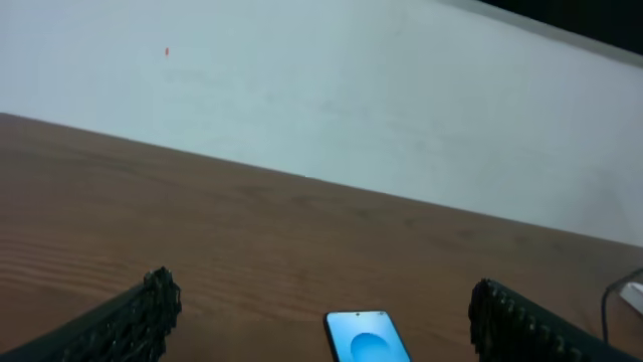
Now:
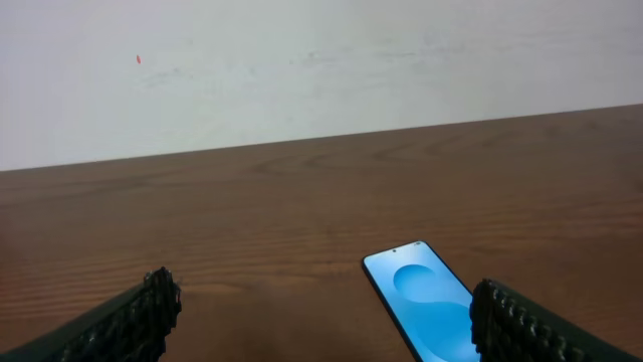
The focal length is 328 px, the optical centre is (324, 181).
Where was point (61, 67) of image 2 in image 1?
[89, 33]
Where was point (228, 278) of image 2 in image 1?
[192, 296]
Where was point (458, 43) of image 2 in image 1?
[459, 136]
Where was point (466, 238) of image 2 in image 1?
[424, 321]
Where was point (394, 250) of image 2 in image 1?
[357, 314]
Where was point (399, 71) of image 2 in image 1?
[401, 143]
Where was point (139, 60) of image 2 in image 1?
[166, 52]
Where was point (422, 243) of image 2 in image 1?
[385, 314]
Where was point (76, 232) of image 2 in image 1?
[45, 200]
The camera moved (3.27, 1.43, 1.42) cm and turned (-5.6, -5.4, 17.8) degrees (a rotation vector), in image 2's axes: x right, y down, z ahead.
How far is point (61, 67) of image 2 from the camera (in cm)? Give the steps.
In image 1: (89, 33)
Lens distortion: small
Without the rotation = (89, 33) rotated by (5.6, 5.4, -17.8) degrees = (88, 78)
Disparity in x = 88 − 61 = 27 px
Pixels from centre = 88 − 324 = -236 px
Depth = (focal length × move right − pixels from centre × move ahead) ÷ disparity = (328 × 3.27 − (-236) × 1.42) ÷ 27 = (1072.56 − (-335.12)) ÷ 27 = 1407.68 ÷ 27 = 52.1 cm
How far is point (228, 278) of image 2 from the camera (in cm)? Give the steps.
In image 1: (192, 296)
Lens distortion: small
Without the rotation = (192, 296) rotated by (5.6, 5.4, -17.8) degrees = (264, 287)
Disparity in x = 264 − 228 = 36 px
Pixels from centre = 264 − 324 = -60 px
Depth = (focal length × move right − pixels from centre × move ahead) ÷ disparity = (328 × 3.27 − (-60) × 1.42) ÷ 36 = (1072.56 − (-85.2)) ÷ 36 = 1157.76 ÷ 36 = 32.2 cm
